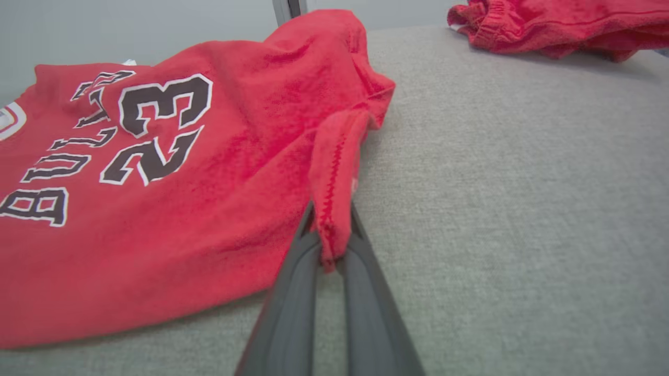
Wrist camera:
Query: Of the two, the garment seen at (157,183) and the point at (426,310), which one is farther back?
Result: garment seen at (157,183)
Query: distance the garment seen at (157,183) and the point at (289,210)
I need it in cm. Leave out the unit.
Result: 7.8
Query: Need to know the nearer one: the point at (520,282) or the point at (74,214).
Result: point at (520,282)
